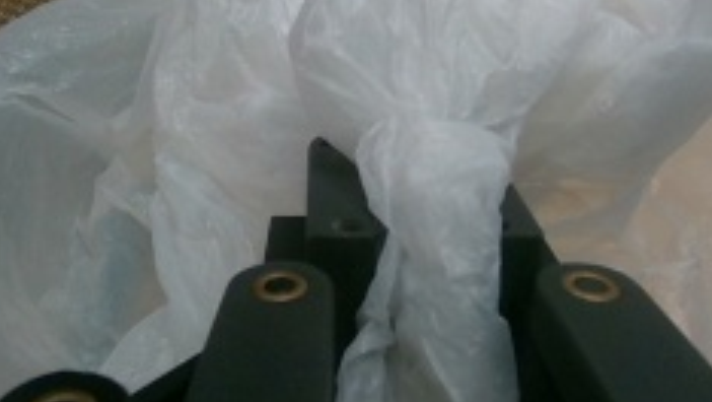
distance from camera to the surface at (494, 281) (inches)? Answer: Roughly 3.4 in from the viewpoint.
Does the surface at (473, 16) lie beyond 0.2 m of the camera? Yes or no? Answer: No
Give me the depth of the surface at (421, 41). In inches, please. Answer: Its depth is about 4.1 in.
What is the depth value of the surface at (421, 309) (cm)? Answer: Roughly 8.5 cm.
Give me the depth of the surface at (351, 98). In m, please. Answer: Estimated at 0.102 m.
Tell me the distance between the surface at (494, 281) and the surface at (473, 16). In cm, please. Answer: It comes to 4.2 cm.
